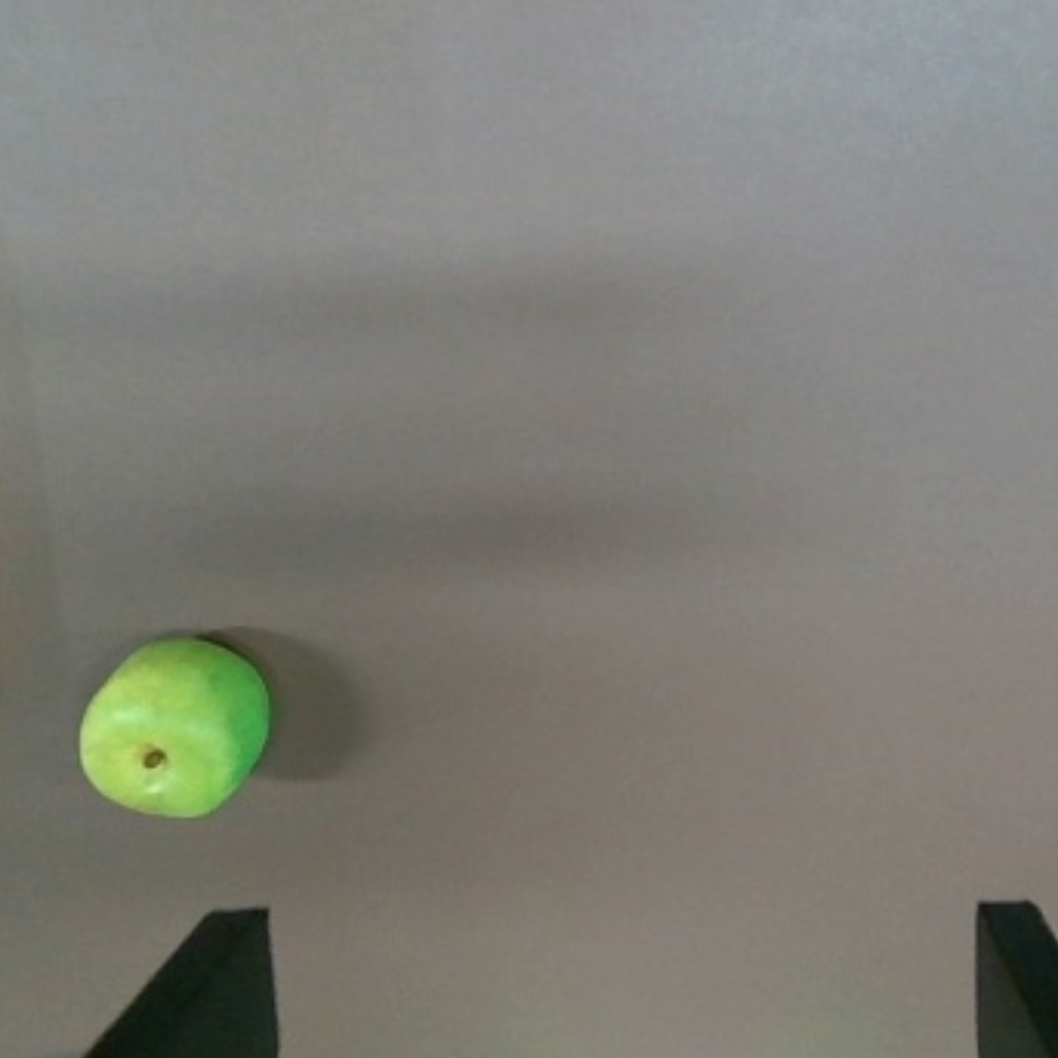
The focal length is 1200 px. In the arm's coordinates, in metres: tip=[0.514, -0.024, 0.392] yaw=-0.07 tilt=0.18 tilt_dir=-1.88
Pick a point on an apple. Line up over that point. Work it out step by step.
Apple: pixel (174, 732)
Going straight down, the gripper lands at: (708, 376)
Offset right in the picture: about -0.236 m
Offset up in the picture: about -0.147 m
Picture right, in the arm's axes = (cos(yaw), sin(yaw)) = (cos(-0.07), sin(-0.07)) = (0.998, -0.070)
Picture up, in the arm's axes = (-sin(yaw), cos(yaw)) = (0.070, 0.998)
Move = offset right * picture right + offset up * picture up = -0.236 * (0.998, -0.070) + (-0.147) * (0.070, 0.998) = (-0.246, -0.130) m
Target = tip + move = (0.514, -0.024) + (-0.246, -0.130) = (0.268, -0.154) m
Distance to move = sqrt((-0.246)^2 + (-0.130)^2) = 0.278 m
Lined up before moving (within 0.02 m)? 0.278 >= 0.02, so no
